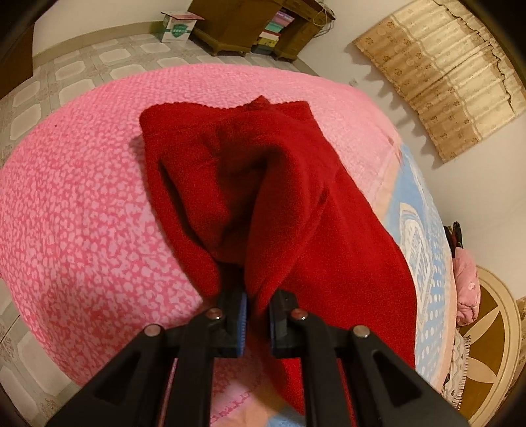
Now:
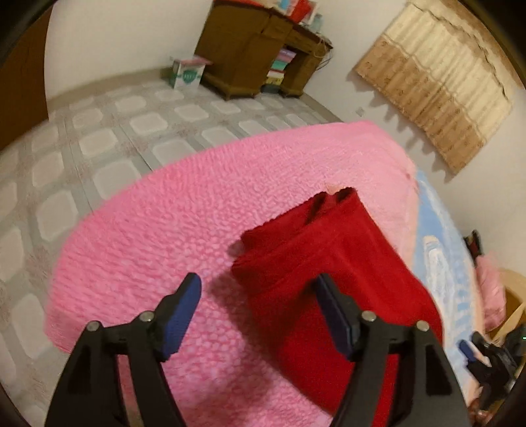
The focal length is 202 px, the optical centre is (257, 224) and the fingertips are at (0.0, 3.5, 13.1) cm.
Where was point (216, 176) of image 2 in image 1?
[149, 86]
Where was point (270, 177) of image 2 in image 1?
[208, 89]
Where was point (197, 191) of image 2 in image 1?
[124, 97]
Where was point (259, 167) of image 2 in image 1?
[200, 82]
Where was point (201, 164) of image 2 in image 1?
[140, 78]
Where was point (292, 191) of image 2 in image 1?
[228, 101]
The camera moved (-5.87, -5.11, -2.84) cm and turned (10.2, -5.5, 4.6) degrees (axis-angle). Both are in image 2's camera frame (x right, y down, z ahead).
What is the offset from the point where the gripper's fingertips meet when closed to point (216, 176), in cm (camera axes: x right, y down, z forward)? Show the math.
Match in image 1: (149, 86)
Lens distortion: too large to triangulate
Depth by eye ≈ 20.4 cm
Right of the camera ≈ -4.3 cm
Down from the camera ≈ -5.0 cm
Offset = (right, down, depth) − fingertips = (-4.3, -5.0, 20.4) − (0.0, 3.5, 13.1) = (-4.3, -8.5, 7.3) cm
Between the fingers? no
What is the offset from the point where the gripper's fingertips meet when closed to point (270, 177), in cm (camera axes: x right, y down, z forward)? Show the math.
Match in image 1: (208, 89)
Lens distortion: too large to triangulate
Depth by eye ≈ 23.0 cm
Right of the camera = (x − centre x) × depth / focal length = (270 − 257) × 23.0 / 202 = 1.5 cm
Down from the camera = (y − centre y) × depth / focal length = (177 − 224) × 23.0 / 202 = -5.4 cm
Offset = (right, down, depth) − fingertips = (1.5, -5.4, 23.0) − (0.0, 3.5, 13.1) = (1.5, -8.9, 9.9) cm
Between the fingers? no
